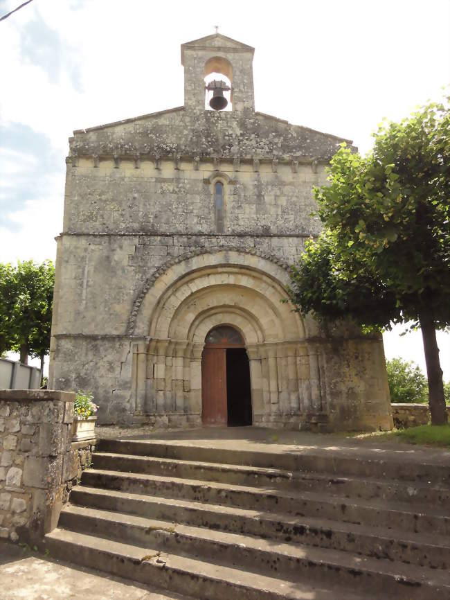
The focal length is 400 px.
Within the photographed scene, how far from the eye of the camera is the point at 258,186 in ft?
35.3

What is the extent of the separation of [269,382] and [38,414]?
234 inches

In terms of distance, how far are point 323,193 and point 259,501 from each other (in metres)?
5.26

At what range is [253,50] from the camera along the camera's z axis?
39.1ft

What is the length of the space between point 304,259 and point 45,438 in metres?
6.72

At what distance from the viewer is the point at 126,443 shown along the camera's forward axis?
20.4 feet

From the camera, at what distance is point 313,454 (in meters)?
4.98

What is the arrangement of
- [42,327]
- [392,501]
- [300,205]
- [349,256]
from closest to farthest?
1. [392,501]
2. [349,256]
3. [300,205]
4. [42,327]

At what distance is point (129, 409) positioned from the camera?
8.92 m

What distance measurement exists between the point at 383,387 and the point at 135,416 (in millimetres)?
5748

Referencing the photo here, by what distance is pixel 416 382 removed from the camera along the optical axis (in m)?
20.3

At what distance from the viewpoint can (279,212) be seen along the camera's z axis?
10.6 meters

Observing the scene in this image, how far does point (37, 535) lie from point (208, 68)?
485 inches

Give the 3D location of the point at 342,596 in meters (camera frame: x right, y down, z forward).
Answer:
(0.91, 2.30, 3.13)

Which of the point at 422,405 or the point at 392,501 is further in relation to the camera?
the point at 422,405

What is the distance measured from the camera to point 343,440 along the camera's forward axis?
734 cm

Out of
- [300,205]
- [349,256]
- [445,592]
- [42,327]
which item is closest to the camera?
[445,592]

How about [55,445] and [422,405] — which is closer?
[55,445]

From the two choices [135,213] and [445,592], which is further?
[135,213]

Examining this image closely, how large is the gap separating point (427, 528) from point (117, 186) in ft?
31.4

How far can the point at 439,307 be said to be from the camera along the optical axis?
24.1 ft

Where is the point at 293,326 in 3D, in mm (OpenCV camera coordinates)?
(1676, 648, 9828)

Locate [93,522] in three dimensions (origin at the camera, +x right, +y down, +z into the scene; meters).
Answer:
(-1.50, 2.54, 4.63)
